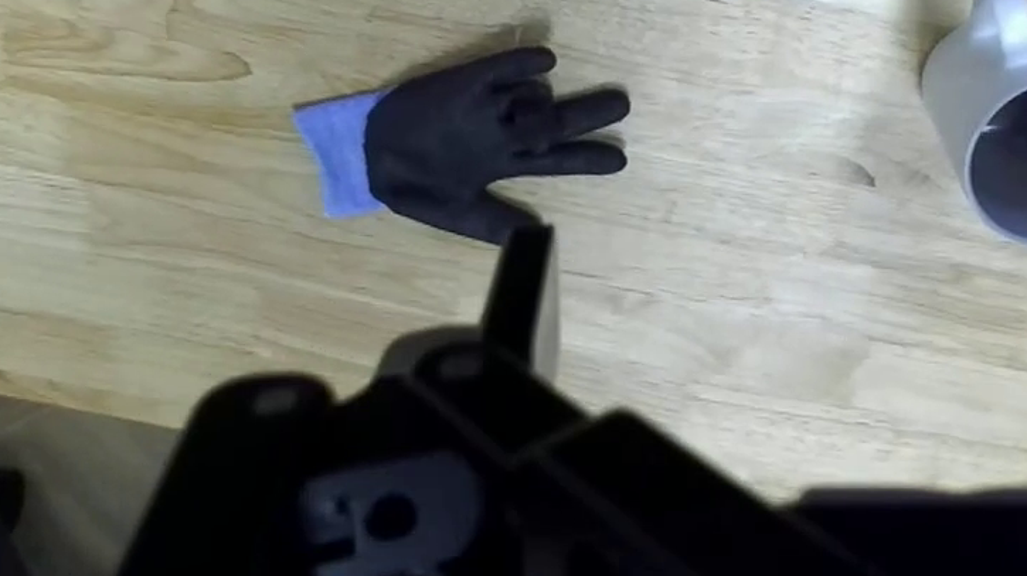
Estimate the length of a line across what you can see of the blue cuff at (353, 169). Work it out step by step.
True span ≈ 7.2 cm
Endpoints: (339, 98), (362, 213)
Span in the image = sqrt((362 - 339)^2 + (213 - 98)^2) = 117 px
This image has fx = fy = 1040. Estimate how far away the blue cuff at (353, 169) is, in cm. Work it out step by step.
Depth = focal length * true span / span in the image = 1040 * 7.2 / 117 = 64.0 cm
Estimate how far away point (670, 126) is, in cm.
60.9
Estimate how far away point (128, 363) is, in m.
0.682
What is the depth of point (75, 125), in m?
0.620
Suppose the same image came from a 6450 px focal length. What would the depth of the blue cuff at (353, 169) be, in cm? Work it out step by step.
Depth = focal length * true span / span in the image = 6450 * 7.2 / 117 = 396.9 cm
